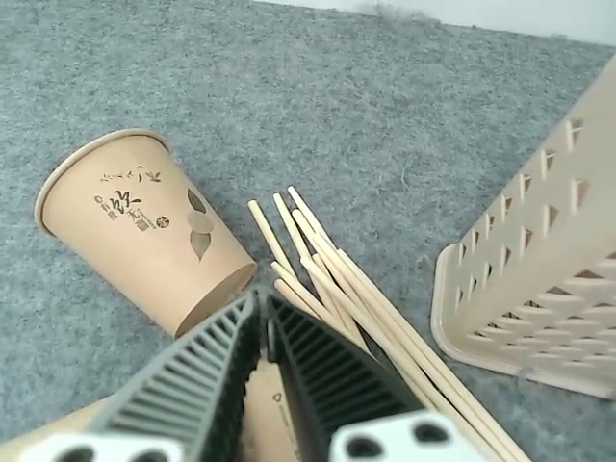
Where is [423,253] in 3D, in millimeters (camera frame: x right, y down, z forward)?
(78, 15, 277)

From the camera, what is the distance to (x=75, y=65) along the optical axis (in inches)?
12.83

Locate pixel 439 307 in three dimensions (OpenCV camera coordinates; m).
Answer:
(0.081, 0.045, 0.254)

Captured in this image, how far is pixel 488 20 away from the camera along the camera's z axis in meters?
0.374

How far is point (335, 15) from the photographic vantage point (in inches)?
13.81

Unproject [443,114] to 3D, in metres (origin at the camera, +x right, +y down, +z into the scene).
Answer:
(0.107, -0.086, 0.328)

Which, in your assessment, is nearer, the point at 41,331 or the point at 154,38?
the point at 41,331

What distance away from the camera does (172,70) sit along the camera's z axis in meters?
0.329

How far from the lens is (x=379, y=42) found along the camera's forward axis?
1.133ft

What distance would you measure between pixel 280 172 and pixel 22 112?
188 millimetres

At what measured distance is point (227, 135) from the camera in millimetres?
313

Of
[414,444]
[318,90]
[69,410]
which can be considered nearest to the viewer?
[414,444]

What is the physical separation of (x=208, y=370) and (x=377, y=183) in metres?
0.226

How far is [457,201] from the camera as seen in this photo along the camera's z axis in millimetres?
294

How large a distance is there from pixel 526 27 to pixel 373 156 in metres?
0.197

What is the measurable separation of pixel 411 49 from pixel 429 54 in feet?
0.049

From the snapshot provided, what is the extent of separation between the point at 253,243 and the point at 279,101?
11.6 cm

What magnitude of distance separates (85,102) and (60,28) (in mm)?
71

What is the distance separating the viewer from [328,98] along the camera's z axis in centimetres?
32.7

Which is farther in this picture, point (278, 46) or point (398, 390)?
point (278, 46)

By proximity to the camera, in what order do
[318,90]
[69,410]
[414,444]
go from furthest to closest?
[318,90], [69,410], [414,444]

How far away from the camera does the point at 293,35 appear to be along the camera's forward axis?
34.4 cm

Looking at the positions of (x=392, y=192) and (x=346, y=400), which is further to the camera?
(x=392, y=192)
